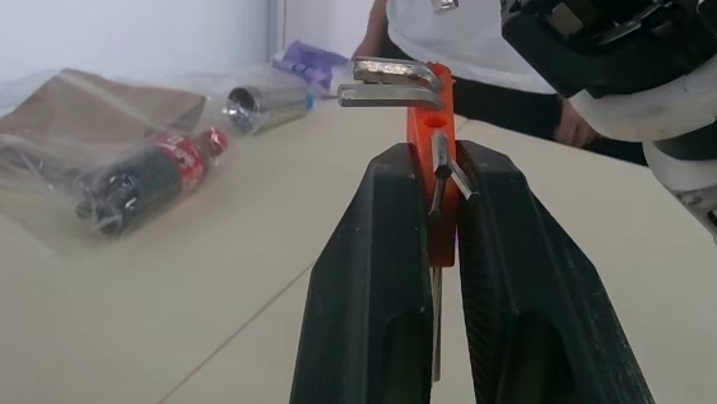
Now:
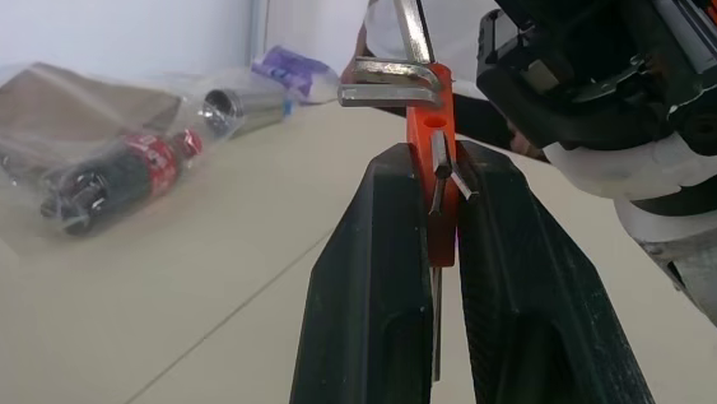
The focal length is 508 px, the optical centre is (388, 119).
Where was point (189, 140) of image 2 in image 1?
[215, 138]
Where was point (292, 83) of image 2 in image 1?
[312, 77]
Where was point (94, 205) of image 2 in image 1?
[127, 205]
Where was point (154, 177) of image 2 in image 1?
[183, 176]
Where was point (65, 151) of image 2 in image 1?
[96, 153]
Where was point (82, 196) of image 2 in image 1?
[115, 197]
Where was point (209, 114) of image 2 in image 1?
[233, 111]
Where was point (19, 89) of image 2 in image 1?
[50, 95]
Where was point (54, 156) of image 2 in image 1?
[86, 158]
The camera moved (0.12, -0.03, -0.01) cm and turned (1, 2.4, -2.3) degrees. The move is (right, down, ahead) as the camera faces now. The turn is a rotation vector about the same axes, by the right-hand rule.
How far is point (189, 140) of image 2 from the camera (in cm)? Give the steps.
Match in image 1: (215, 138)
Lens distortion: small
Corrected for the turn = (215, 138) rotated by (-1, -2.4, 2.3) degrees = (190, 140)
Shift in x = 190 - 189 = 1 px, too small to triangulate
Depth by eye ≈ 51.1 cm
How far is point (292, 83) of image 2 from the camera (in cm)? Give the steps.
Match in image 1: (312, 77)
Lens distortion: small
Corrected for the turn = (312, 77) rotated by (-1, -2.4, 2.3) degrees = (292, 82)
Shift in y = 82 - 83 = -1 px, too small to triangulate
Depth by eye ≈ 75.9 cm
